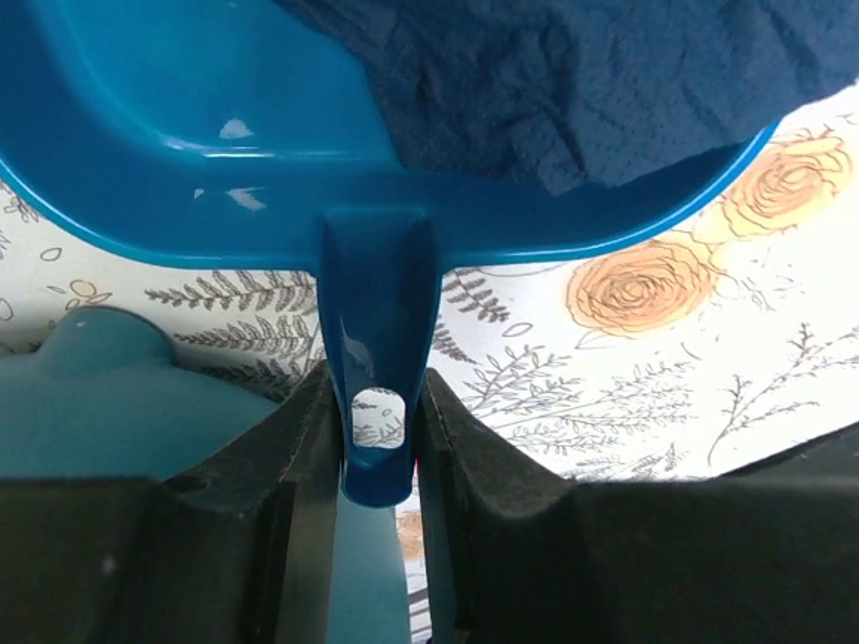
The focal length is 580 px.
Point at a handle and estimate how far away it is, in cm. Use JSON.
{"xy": [377, 278], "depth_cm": 10.0}
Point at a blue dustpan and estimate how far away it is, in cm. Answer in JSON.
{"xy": [183, 126], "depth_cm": 10.7}
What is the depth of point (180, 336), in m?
0.18
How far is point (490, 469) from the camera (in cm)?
8.0
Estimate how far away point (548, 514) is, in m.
0.03
